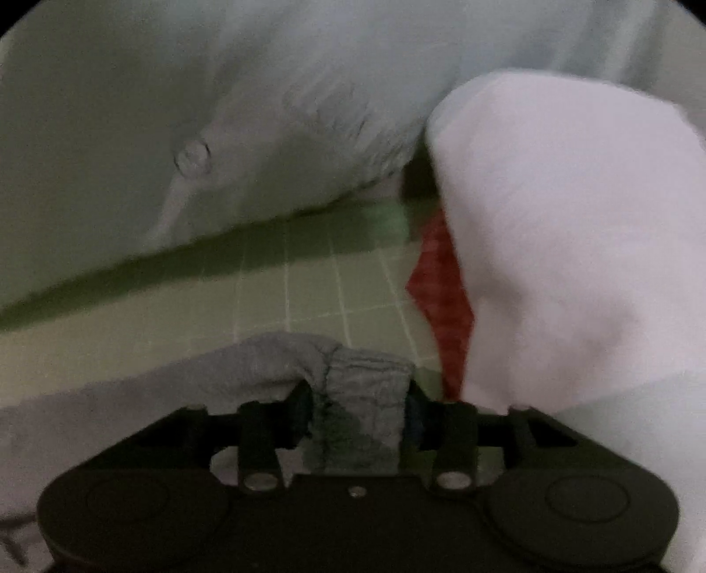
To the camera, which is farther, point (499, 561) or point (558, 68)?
point (558, 68)

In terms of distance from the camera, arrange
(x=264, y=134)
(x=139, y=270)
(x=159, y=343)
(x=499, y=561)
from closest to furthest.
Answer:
(x=499, y=561) < (x=264, y=134) < (x=159, y=343) < (x=139, y=270)

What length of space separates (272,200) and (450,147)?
112mm

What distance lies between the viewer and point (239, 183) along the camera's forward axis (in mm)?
177

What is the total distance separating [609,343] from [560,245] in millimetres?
40

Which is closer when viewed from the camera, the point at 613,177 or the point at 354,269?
the point at 613,177

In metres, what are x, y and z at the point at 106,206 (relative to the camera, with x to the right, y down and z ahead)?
(-0.170, -0.067, 0.163)

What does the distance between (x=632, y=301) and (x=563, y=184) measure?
56 mm

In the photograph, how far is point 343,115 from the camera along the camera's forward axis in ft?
0.534

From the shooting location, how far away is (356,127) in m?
0.172

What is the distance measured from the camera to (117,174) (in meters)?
0.149

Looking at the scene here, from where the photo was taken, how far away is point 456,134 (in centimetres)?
16.5

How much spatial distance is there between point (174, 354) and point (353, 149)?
6.67 inches

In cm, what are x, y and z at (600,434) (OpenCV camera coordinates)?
(6.8, 3.6, 7.0)

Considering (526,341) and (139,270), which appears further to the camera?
(139,270)

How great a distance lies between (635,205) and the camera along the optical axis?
0.289 feet

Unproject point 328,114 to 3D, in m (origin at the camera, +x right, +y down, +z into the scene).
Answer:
(-0.018, -0.107, 0.160)

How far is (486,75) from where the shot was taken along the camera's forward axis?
16.1cm

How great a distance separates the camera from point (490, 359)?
12.2 centimetres

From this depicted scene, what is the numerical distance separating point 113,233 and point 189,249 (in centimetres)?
7.5

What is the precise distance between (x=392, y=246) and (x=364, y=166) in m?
0.065

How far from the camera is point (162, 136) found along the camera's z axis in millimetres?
142

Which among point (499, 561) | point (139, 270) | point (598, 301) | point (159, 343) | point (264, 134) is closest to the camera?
point (499, 561)
